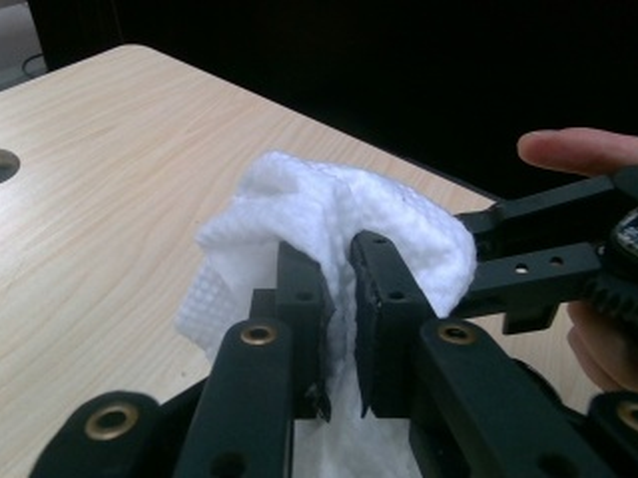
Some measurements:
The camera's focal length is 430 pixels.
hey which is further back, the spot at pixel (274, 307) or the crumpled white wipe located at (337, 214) The crumpled white wipe located at (337, 214).
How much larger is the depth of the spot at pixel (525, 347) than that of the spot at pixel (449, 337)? 9.5 inches.
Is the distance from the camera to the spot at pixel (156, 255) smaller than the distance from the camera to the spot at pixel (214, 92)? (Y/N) Y.
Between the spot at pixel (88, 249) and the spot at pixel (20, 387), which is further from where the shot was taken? The spot at pixel (88, 249).
